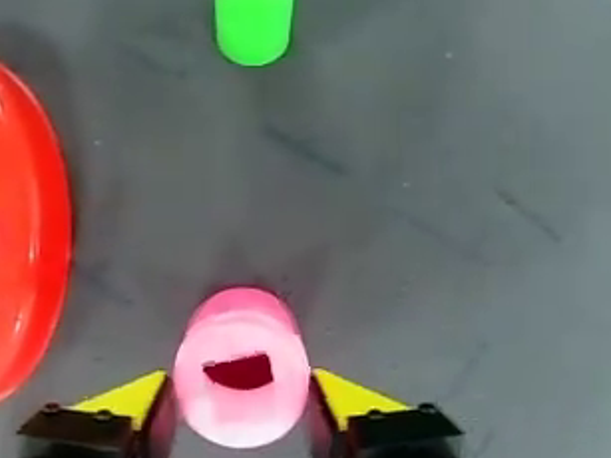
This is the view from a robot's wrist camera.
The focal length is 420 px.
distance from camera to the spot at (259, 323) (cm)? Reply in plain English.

The spot at (259, 323) sits 10.3 cm from the camera.

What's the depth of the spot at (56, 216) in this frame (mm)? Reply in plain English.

The spot at (56, 216) lies at roughly 131 mm from the camera.

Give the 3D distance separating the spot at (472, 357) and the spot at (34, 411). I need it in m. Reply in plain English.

The segment joining the spot at (472, 357) and the spot at (34, 411) has a length of 0.184 m.

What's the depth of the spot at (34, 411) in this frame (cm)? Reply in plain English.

The spot at (34, 411) is at a depth of 13.6 cm.

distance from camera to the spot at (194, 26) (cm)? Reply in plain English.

The estimated depth of the spot at (194, 26) from the camera is 14.8 cm.

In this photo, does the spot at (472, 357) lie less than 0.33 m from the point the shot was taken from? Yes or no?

yes

